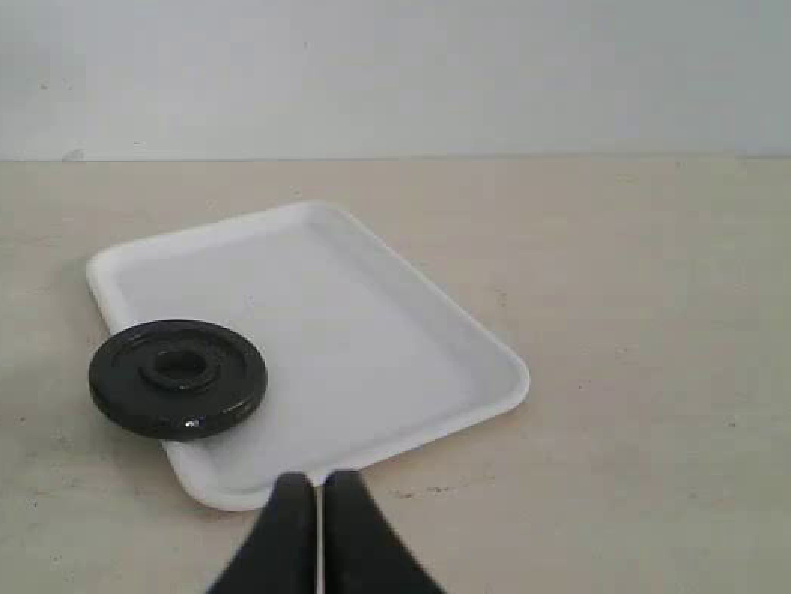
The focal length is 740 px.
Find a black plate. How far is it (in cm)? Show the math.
Position in the image: (209, 397)
Opposite edges: (89, 380), (266, 380)
Apparent size = 266 − 89 = 177 px
Physical size ≈ 9.0 cm
Distance = focal length × physical size / apparent size = 740 × 9.0 / 177 = 37.6 cm
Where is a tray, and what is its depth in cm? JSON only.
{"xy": [357, 316], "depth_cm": 47.2}
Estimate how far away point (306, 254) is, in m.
0.535
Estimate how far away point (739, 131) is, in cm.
66.3
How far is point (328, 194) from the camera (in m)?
0.620
